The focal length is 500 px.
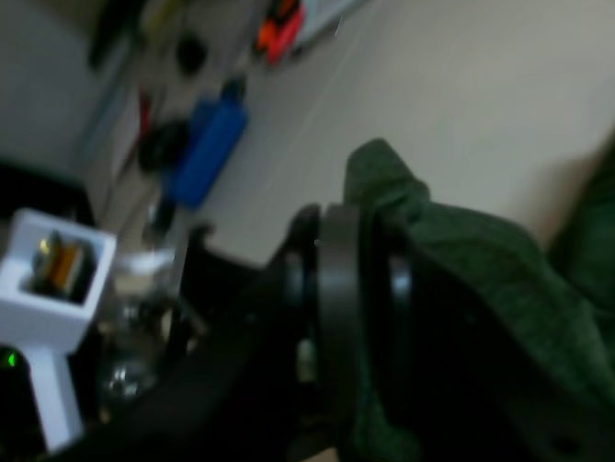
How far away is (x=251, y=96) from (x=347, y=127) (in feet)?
0.631

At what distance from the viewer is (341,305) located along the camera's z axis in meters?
0.091

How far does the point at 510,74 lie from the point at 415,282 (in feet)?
0.749

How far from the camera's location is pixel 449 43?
0.328 m

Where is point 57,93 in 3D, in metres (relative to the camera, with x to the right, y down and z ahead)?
(-0.576, -0.318, 1.258)

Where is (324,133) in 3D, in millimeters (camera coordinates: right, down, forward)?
(14, -76, 404)

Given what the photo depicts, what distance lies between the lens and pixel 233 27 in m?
0.659

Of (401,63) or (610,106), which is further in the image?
(401,63)

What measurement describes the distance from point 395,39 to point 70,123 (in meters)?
1.112

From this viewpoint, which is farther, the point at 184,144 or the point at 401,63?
the point at 184,144

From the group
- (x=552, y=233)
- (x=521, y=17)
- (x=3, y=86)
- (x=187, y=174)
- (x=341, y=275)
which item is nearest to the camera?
(x=341, y=275)

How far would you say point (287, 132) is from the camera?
452mm

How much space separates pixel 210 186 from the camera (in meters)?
0.516

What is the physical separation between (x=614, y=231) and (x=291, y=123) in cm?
31.6

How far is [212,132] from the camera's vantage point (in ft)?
1.679

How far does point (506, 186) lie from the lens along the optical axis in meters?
0.243

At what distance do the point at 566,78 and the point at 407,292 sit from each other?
207 millimetres

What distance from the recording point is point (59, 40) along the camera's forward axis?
4.001 ft

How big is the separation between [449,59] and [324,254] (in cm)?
27.1

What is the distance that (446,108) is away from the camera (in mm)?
305

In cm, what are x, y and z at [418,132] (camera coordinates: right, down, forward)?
(7.1, -6.2, 31.6)

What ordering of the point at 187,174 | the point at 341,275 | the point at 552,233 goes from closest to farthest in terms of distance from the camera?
the point at 341,275, the point at 552,233, the point at 187,174
